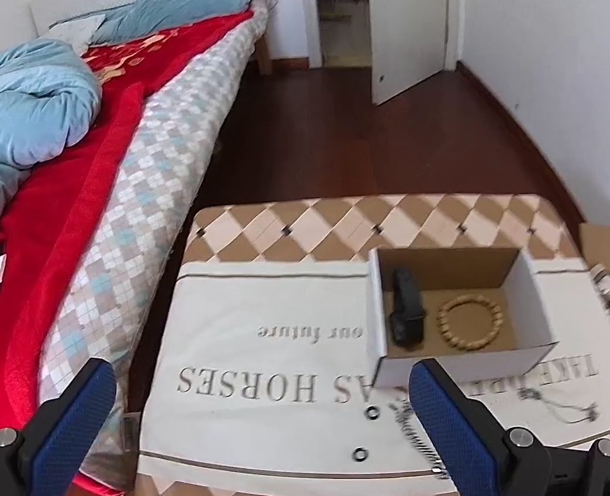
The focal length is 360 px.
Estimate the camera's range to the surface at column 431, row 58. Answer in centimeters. I'd estimate 180.5 cm.
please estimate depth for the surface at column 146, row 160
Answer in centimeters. 59.4 cm from the camera.
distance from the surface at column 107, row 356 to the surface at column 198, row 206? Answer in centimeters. They're about 90.0 cm apart.
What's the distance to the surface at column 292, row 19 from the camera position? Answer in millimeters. The depth is 1802 mm.
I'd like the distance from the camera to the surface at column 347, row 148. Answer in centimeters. I'd say 139.7 cm.
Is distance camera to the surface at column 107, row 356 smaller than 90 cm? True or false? True
